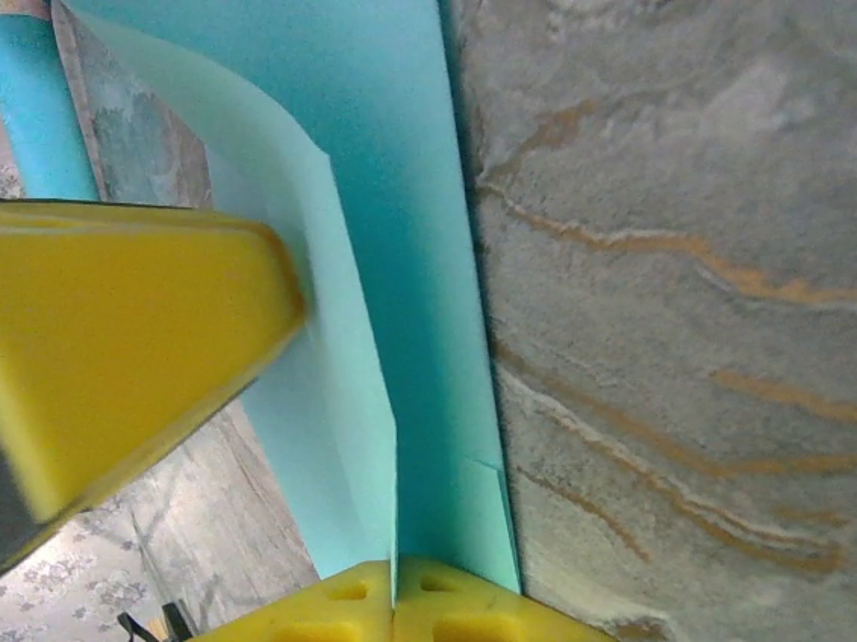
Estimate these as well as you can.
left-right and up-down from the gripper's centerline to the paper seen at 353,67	left 0 in; up 3 in
